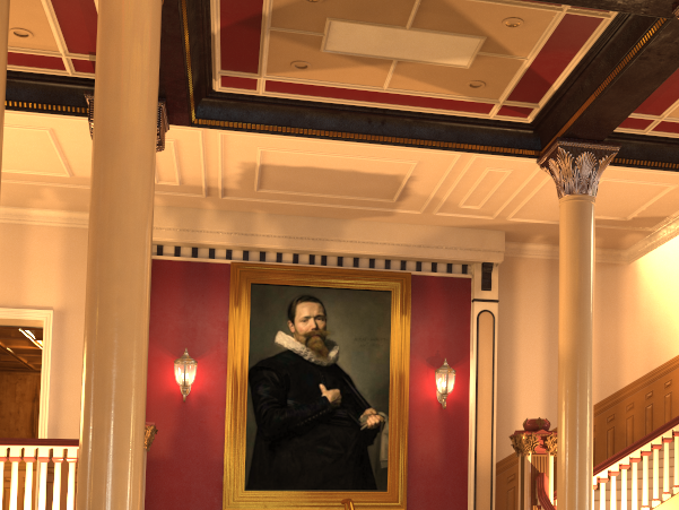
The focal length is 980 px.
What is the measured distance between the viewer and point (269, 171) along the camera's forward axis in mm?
12333

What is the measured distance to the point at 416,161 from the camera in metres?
11.7

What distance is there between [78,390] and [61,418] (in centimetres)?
44

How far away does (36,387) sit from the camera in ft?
62.2

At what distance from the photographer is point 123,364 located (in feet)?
18.7

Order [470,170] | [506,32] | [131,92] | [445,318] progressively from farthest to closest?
[445,318] → [470,170] → [506,32] → [131,92]

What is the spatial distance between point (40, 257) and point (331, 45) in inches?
271

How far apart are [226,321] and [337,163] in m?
3.22

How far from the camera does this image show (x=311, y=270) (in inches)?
560

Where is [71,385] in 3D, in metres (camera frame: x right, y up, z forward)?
(-3.57, -1.78, 13.79)

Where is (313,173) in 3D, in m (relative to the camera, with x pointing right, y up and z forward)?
(-0.31, 0.95, 12.33)

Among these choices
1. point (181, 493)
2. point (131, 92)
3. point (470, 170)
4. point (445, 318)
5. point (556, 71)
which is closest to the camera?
point (131, 92)

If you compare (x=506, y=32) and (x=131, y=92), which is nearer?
(x=131, y=92)

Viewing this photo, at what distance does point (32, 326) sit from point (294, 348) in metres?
3.65

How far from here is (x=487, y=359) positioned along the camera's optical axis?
46.4 ft

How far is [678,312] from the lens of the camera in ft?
49.4

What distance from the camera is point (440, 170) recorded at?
12.0 meters

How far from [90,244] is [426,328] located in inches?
348

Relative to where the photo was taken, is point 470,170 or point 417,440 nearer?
point 470,170

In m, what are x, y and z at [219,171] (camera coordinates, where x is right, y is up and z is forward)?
(-1.41, 0.95, 12.34)

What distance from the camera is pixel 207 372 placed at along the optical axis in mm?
13782

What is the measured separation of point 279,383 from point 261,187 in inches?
109

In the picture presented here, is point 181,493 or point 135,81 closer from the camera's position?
point 135,81
